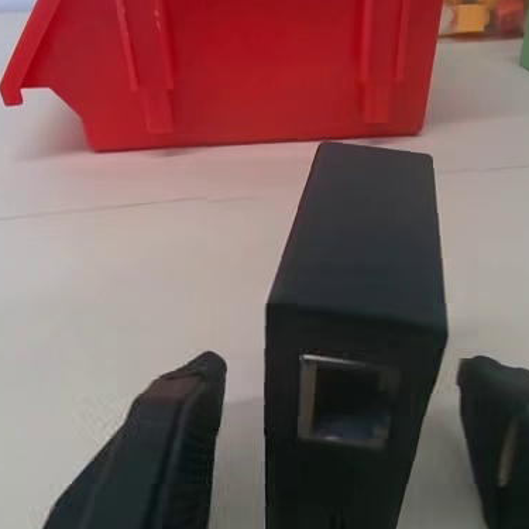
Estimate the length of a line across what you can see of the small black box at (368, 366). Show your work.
Real size ≈ 2.2 cm
Endpoints: (265, 353), (436, 375)
Size in the image = √((436 − 265)² + (375 − 353)²) = 172 px
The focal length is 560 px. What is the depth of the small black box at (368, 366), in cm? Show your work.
Depth = focal length × real size / size in the image = 560 × 2.2 / 172 = 7.2 cm
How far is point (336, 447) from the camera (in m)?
0.08
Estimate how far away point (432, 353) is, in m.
0.07
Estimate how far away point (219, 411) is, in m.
0.10
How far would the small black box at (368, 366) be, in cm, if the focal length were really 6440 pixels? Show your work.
Depth = focal length × real size / size in the image = 6440 × 2.2 / 172 = 82.4 cm
